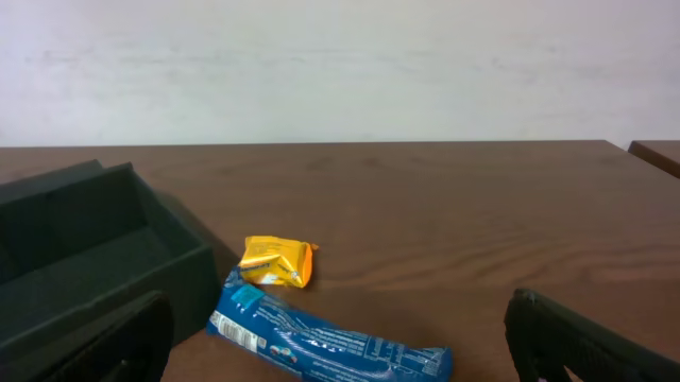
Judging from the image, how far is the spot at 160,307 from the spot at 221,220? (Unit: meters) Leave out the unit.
0.334

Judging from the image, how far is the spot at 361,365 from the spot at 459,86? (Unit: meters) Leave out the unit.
0.497

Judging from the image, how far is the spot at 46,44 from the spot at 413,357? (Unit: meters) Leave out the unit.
0.668

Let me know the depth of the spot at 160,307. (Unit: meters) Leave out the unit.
0.089

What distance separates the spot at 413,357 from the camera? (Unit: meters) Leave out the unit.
0.219

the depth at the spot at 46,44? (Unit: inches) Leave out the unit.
20.6

